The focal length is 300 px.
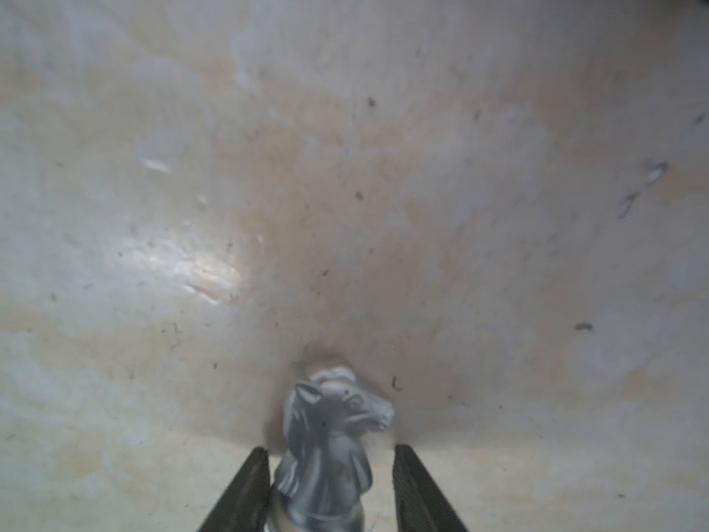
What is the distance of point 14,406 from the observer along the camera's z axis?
76mm

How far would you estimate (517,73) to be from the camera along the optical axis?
0.06 meters

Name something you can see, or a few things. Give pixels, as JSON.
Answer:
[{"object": "silver knight", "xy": [340, 410]}]

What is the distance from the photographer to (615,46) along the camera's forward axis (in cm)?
5.8

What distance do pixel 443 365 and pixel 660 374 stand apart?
0.215 feet

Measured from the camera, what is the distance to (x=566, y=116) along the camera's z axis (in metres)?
0.06

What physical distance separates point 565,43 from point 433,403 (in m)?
0.08

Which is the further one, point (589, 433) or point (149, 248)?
point (589, 433)

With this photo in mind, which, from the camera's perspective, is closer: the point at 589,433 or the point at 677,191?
the point at 677,191

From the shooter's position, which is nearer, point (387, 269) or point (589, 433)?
point (387, 269)

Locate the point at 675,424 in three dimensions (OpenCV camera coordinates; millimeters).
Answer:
(105, 49, 104)

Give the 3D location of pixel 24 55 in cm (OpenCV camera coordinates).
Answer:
(-5.6, -3.3, 4.8)

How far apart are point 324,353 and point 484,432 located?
60 millimetres

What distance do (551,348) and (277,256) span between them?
0.08 meters

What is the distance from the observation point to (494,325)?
0.08 metres

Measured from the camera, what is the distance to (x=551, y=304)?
0.08 meters

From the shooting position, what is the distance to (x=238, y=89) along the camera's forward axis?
54mm

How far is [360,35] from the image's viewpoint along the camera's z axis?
0.173 ft
